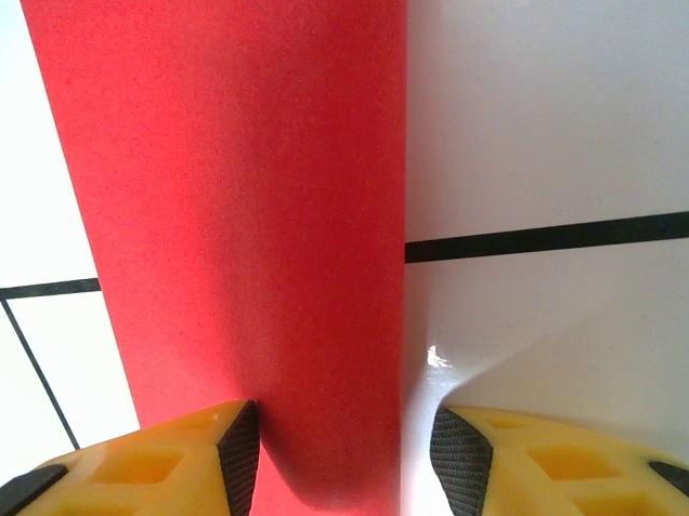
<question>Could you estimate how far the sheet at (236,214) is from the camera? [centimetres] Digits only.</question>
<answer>8.7</answer>
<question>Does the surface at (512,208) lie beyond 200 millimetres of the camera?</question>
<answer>no</answer>
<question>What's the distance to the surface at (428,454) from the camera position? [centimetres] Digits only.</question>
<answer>9.3</answer>
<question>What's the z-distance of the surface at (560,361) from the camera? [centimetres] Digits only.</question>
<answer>7.4</answer>
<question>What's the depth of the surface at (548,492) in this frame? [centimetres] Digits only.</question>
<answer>5.6</answer>
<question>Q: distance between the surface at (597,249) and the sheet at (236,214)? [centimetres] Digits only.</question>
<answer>6.5</answer>
